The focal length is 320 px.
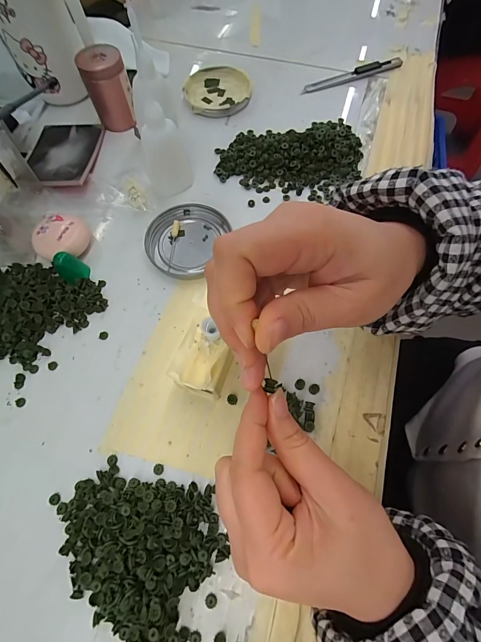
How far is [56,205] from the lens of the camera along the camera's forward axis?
31.5 centimetres

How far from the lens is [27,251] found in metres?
0.297

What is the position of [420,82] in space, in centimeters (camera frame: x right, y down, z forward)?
(21.5, -28.5, 38.4)

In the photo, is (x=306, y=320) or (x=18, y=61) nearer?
(x=306, y=320)

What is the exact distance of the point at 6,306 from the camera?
267 mm

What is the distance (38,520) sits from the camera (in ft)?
0.718

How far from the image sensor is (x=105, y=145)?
1.185ft

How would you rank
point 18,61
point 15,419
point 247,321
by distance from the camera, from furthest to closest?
point 18,61 → point 15,419 → point 247,321

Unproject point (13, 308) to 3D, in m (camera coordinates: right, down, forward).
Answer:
(-0.188, -0.010, 0.267)

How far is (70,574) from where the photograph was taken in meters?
0.203

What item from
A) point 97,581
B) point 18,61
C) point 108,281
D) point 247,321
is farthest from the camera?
point 18,61

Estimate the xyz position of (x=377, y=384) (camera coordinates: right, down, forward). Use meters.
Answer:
(0.107, 0.050, 0.250)

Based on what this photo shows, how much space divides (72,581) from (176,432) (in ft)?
0.347

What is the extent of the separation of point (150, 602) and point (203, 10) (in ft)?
2.226

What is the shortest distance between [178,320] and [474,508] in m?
0.252

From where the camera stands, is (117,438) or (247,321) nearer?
(247,321)

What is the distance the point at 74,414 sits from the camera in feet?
0.808

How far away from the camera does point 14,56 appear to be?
33.7 cm

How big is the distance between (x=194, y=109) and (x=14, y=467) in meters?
0.391

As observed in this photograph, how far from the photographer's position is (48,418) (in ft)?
0.807

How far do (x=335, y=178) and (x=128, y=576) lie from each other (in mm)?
370

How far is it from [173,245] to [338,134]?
0.211 meters

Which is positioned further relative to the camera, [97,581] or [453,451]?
[453,451]
